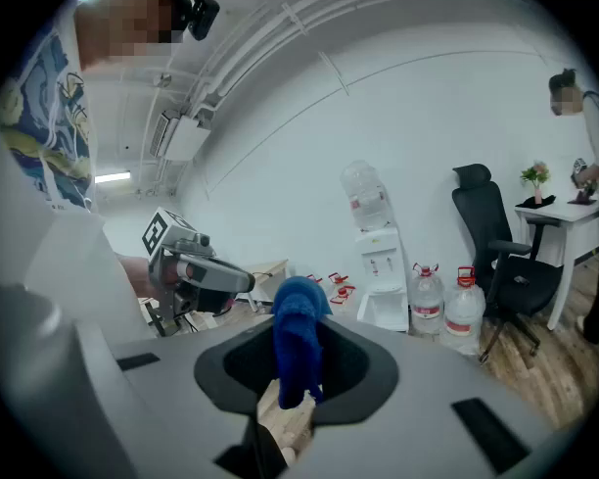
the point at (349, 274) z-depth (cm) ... 141
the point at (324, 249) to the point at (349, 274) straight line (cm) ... 36
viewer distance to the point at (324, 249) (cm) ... 150
